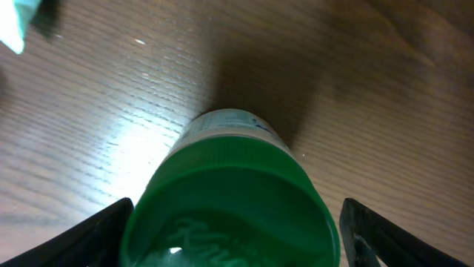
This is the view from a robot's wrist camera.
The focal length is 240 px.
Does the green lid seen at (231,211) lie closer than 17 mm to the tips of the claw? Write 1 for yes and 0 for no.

0

